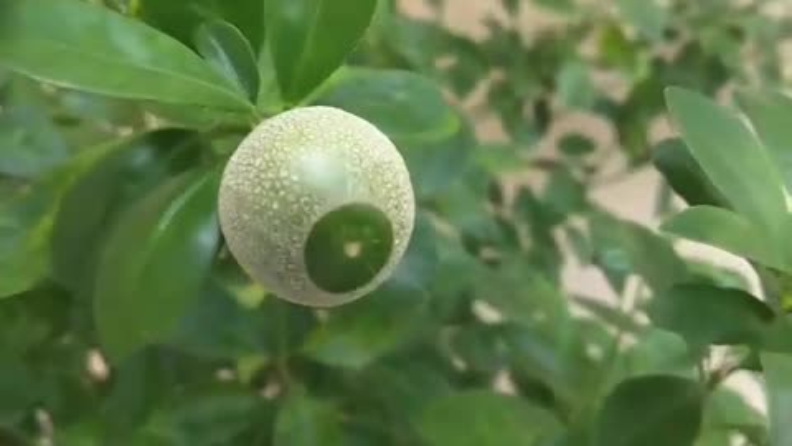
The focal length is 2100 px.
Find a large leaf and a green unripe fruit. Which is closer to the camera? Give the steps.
Large leaf: pixel (155, 263), depth ≈ 41.5 cm
Green unripe fruit: pixel (317, 205), depth ≈ 36.4 cm
Comparison: 36.4 < 41.5
Closer to the camera: green unripe fruit
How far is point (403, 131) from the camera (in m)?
0.47
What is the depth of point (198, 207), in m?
0.42
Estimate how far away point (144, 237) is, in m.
0.42
